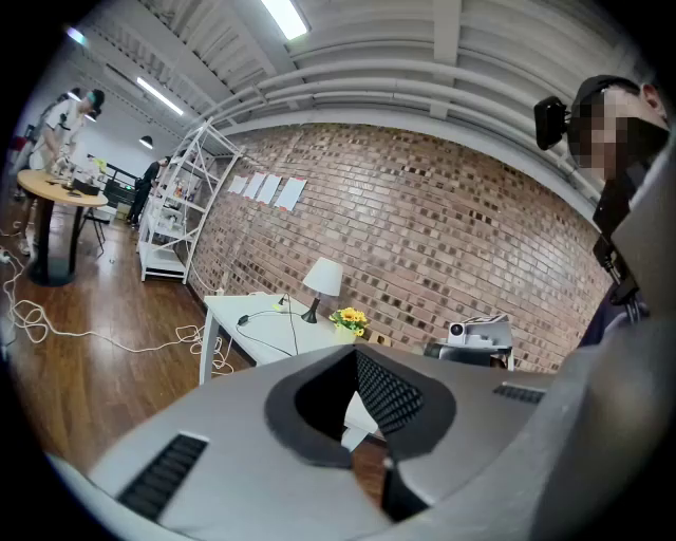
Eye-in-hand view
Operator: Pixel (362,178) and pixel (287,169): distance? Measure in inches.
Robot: 29.8 in
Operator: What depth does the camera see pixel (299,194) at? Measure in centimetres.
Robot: 122.1 cm
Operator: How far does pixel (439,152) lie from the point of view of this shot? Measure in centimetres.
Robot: 96.6 cm
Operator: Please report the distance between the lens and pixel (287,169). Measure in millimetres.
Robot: 1314 mm
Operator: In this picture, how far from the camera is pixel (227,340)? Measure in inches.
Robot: 47.2 in
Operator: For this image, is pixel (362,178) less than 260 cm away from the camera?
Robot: yes
